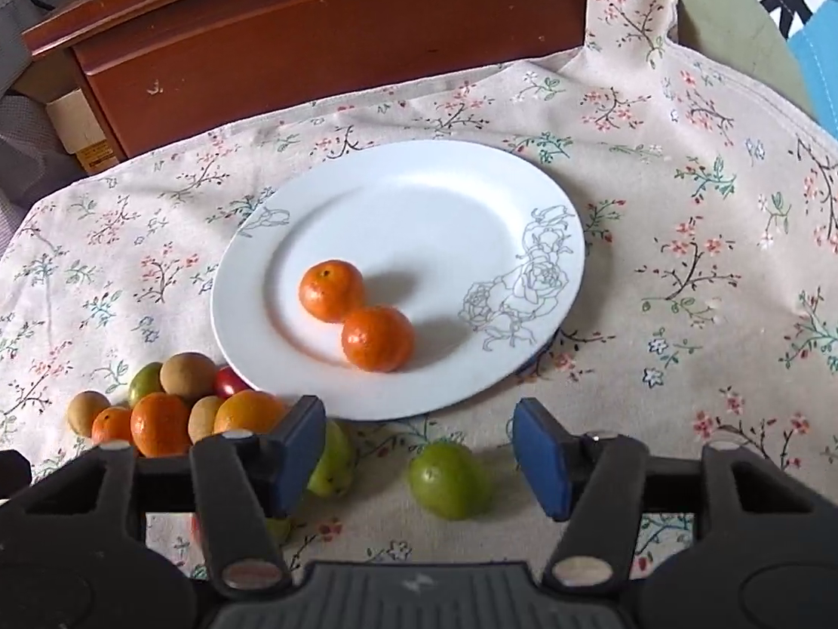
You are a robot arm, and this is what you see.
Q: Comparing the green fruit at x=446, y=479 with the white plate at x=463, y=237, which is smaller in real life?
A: green fruit
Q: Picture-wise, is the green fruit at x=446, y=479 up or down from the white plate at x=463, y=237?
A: down
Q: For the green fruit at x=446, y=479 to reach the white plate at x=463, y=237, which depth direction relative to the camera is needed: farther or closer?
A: farther
